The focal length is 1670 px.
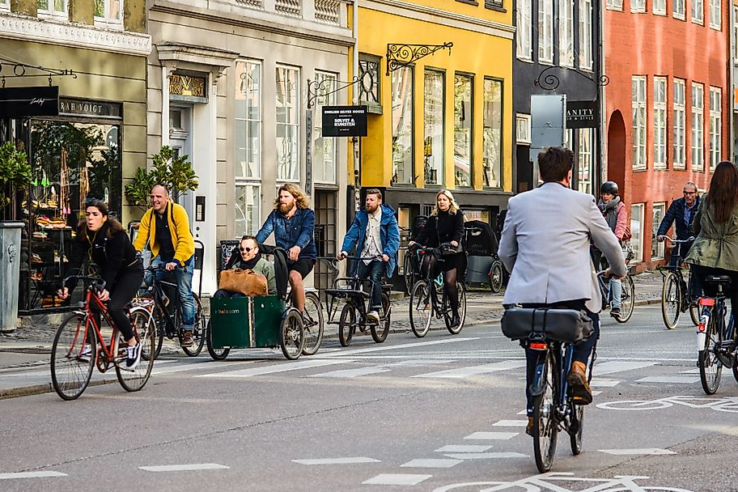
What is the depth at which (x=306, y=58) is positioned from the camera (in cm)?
3021

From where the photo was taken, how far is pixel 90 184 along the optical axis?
2439cm

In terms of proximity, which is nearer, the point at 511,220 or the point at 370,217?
the point at 511,220

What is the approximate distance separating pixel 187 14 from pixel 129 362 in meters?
13.2

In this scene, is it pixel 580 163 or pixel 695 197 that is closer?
pixel 695 197

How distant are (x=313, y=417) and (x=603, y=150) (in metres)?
33.1

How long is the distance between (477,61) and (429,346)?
1804 centimetres

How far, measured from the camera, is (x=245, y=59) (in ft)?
93.2

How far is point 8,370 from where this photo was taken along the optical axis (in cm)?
1650

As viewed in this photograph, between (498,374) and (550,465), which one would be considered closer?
(550,465)

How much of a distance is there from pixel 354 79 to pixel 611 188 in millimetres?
9820

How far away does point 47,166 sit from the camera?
77.3 feet

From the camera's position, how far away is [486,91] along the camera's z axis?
37.1 metres

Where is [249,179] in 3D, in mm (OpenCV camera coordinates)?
(-2057, -1150, 28824)

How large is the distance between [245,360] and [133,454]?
7.45 meters

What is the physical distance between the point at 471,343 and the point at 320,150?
459 inches

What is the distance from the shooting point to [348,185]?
3188 cm

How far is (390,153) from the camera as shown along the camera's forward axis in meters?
32.9

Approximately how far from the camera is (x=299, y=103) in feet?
99.3

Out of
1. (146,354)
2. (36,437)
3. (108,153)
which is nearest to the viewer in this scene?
(36,437)

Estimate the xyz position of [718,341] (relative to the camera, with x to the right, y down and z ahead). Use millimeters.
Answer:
(2814, 765, 13434)

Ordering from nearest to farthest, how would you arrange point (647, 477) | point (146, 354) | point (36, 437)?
point (647, 477) < point (36, 437) < point (146, 354)

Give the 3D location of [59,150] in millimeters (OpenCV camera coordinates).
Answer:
(-4408, -1366, 23832)
